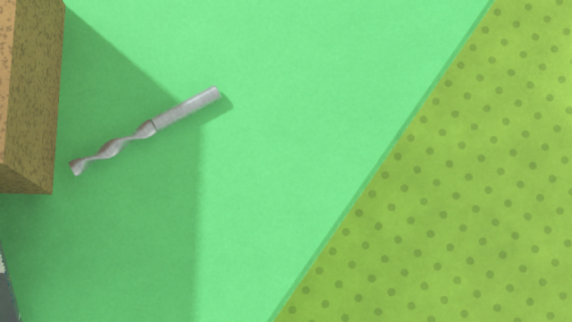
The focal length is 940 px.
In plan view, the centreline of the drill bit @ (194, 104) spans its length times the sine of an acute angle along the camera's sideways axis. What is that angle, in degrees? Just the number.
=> 61
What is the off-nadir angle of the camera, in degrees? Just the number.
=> 11
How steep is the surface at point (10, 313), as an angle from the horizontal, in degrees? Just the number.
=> 51
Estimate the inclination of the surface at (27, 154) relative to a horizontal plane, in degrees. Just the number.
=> 90
